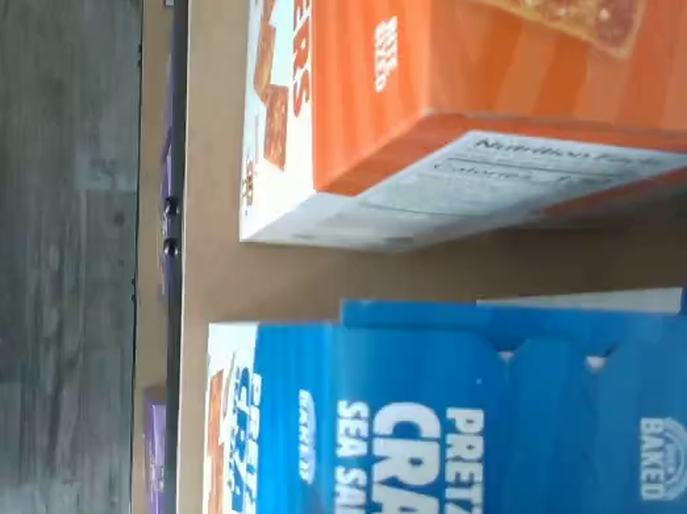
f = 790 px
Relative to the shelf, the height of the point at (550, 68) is 21.1 cm.
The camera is 33.4 cm above the shelf.
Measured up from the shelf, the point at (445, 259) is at 0.0 cm.
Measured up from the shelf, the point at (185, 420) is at 0.0 cm.
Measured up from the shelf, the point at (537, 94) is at 21.1 cm.
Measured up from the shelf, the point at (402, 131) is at 19.5 cm.
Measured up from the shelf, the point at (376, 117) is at 18.3 cm.
